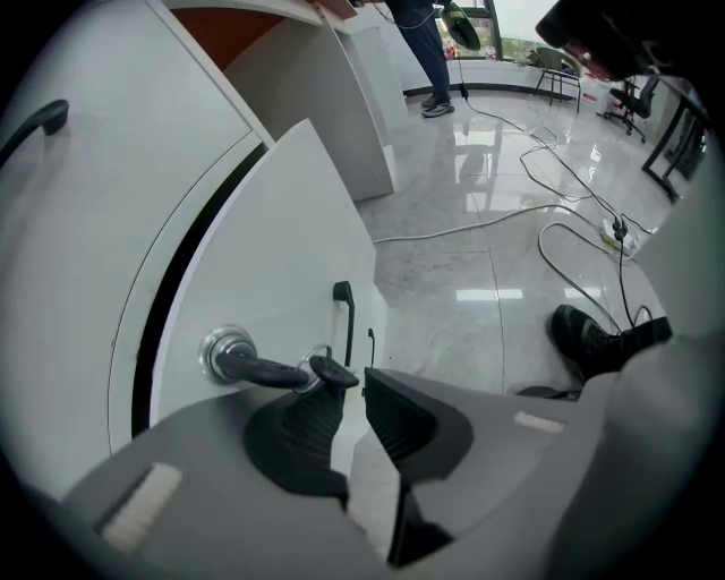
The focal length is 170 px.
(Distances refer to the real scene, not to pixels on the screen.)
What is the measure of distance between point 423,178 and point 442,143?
385 mm

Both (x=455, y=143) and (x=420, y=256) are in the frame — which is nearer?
(x=420, y=256)

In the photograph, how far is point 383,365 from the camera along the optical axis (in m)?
0.418

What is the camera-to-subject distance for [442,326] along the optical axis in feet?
1.336

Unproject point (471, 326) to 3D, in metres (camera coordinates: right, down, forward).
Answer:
(0.286, 0.099, 0.380)

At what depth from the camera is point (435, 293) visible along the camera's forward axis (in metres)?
0.448

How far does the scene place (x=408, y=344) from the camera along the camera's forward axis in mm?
419

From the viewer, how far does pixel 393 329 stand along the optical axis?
1.479ft

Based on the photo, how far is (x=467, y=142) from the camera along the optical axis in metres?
0.678

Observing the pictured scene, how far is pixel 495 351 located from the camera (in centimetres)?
33.5

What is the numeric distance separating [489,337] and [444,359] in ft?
0.420

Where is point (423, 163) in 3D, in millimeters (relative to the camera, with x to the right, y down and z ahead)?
(317, -607, 701)

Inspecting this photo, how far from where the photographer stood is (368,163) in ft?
1.864

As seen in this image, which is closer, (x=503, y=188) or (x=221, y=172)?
(x=221, y=172)

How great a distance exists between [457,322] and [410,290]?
15.3cm

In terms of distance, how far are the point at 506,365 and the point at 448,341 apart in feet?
0.523

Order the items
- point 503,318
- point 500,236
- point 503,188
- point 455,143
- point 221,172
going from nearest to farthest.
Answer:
1. point 221,172
2. point 503,318
3. point 500,236
4. point 503,188
5. point 455,143

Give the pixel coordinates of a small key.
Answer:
(331, 370)
